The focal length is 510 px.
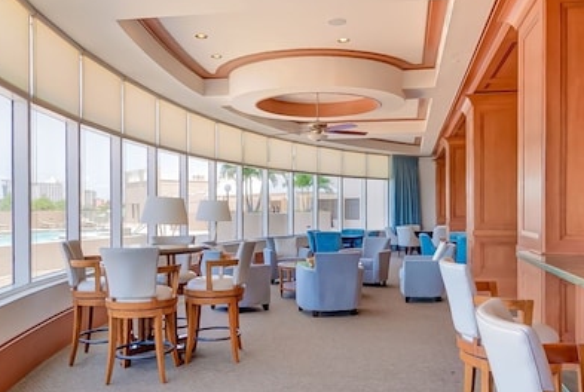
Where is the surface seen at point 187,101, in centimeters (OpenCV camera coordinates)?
(-152, -139, 764)

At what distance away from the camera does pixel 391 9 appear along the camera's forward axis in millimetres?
4873

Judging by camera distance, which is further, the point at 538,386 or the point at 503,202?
the point at 503,202

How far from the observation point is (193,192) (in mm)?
8529

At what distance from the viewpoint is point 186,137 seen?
8223 millimetres

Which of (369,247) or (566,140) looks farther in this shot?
(369,247)

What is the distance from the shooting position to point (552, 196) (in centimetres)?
304

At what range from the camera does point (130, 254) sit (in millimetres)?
3777

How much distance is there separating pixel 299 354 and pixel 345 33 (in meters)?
3.39

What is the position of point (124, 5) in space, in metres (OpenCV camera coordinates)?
(-1.33, -1.52, 4.15)

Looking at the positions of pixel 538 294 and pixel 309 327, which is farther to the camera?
pixel 309 327

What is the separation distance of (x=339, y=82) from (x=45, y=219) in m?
3.62

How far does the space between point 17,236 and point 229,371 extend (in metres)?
2.07

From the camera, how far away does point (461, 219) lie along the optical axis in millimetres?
9129

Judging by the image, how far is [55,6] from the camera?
4.23 m

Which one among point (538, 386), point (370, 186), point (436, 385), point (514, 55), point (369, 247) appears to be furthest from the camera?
point (370, 186)

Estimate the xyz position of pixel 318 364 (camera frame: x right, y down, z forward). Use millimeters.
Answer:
(228, 1415, 4271)

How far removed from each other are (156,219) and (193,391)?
5.47 ft

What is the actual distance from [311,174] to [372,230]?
2966mm

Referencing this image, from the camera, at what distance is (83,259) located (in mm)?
4520

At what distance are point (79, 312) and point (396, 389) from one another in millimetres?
2706

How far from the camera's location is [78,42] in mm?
5104

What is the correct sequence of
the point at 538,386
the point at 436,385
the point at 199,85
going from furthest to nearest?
the point at 199,85 → the point at 436,385 → the point at 538,386
